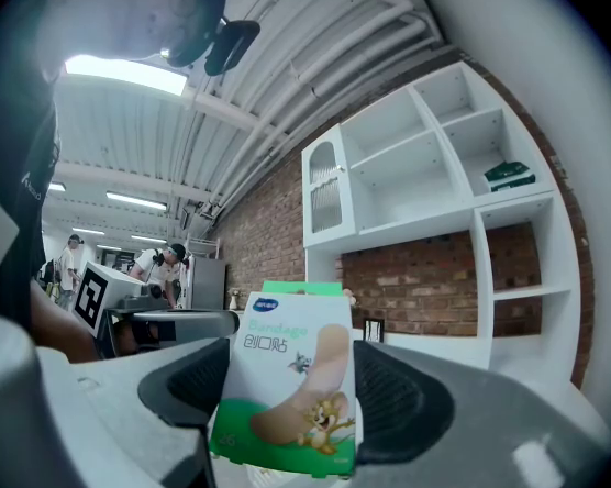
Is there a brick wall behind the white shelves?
Yes, there is a brick wall behind the white shelves.
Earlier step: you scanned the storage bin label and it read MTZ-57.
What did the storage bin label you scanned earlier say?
The storage bin label read MTZ-57.
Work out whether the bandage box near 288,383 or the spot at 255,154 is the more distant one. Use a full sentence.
In this photo, of the bandage box near 288,383 and the spot at 255,154, the more distant one is the spot at 255,154.
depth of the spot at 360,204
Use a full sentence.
The camera sees the spot at 360,204 at a depth of 74.5 cm.
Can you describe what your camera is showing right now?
A gripper holds a green and white box with a cartoon mouse on it, in front of a white shelving unit and a brick wall, with people working in the background.
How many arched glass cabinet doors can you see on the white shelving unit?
Just one
